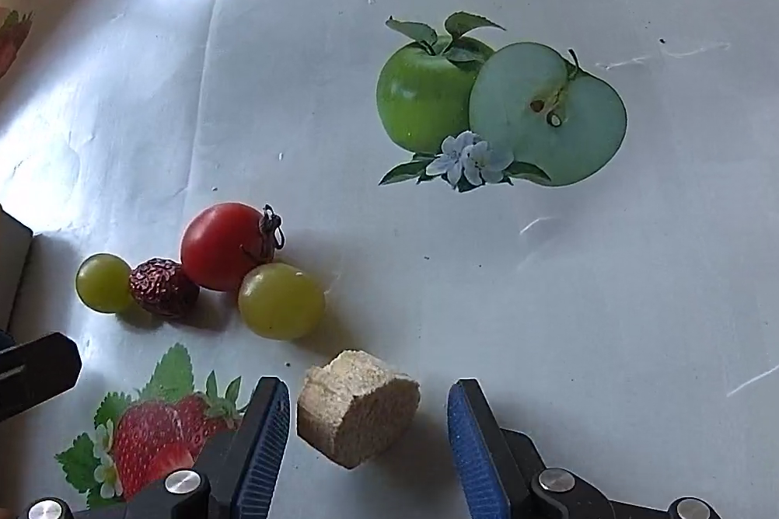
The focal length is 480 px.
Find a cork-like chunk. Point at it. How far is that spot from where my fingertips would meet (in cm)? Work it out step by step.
Where the fingertips would meet: pixel (368, 399), depth: about 12.9 cm
Cork-like chunk: pixel (357, 407), depth: about 10.9 cm
Forward = object depth - fingertip depth = 10.9 - 12.9 = -2.0 cm
Right of the fingertips: about -0.3 cm
Down from the fingertips: about -0.4 cm
Straight-line distance = sqrt(forward^2 + right^2 + down^2) = sqrt((-2.0)^2 + (-0.3)^2 + (-0.4)^2) = 2.1 cm
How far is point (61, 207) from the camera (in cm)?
21.3
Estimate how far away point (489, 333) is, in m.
0.13
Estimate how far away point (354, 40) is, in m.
0.18
